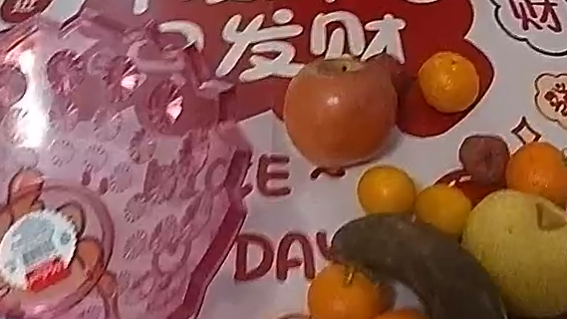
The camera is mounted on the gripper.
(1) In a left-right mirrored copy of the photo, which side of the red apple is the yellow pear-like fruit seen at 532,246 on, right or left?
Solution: left
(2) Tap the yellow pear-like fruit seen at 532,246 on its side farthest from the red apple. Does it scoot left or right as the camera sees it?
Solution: left
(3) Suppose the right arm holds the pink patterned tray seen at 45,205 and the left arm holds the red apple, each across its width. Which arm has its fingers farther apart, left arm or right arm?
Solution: right arm
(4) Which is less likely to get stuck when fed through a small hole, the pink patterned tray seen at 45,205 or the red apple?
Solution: the red apple
